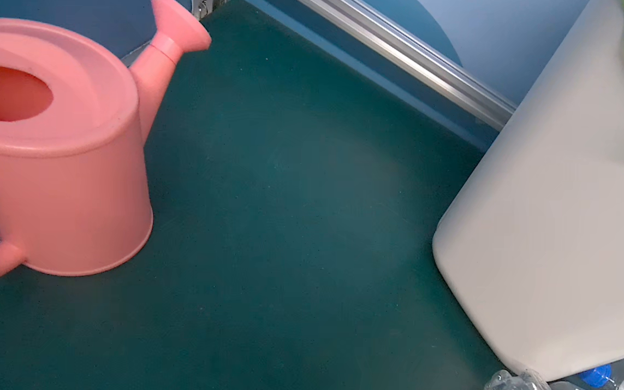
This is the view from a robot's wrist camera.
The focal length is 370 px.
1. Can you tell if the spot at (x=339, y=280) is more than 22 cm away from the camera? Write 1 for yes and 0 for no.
1
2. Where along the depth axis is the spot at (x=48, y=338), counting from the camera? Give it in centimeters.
Around 26.0 cm.
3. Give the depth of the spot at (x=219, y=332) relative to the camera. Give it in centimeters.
Around 28.6 cm.
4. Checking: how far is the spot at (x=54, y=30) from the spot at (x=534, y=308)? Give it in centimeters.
Around 37.2 cm.
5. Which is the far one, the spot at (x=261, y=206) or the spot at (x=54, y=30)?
The spot at (x=261, y=206).
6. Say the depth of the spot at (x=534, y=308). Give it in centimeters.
Around 27.6 cm.
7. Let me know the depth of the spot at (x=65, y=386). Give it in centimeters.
Around 24.5 cm.
